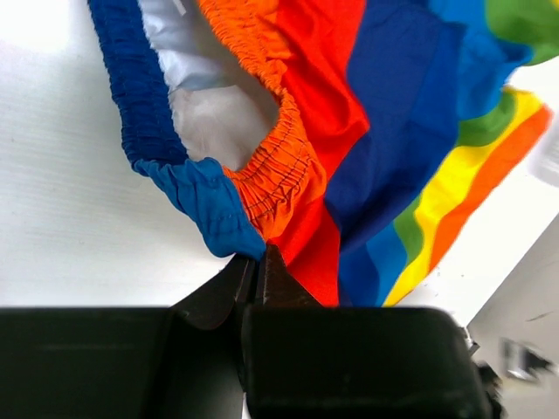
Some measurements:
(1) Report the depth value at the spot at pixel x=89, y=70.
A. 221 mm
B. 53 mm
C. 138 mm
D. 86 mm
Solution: A
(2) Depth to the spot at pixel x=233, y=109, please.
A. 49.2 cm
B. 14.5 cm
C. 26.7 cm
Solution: C
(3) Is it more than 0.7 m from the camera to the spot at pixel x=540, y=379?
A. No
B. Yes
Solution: A
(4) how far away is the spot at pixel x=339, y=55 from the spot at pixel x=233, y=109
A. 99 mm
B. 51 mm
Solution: A
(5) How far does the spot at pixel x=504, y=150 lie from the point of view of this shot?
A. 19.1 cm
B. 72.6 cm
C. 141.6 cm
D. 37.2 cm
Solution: D
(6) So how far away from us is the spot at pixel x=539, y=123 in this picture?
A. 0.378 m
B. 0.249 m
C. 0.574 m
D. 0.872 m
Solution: A
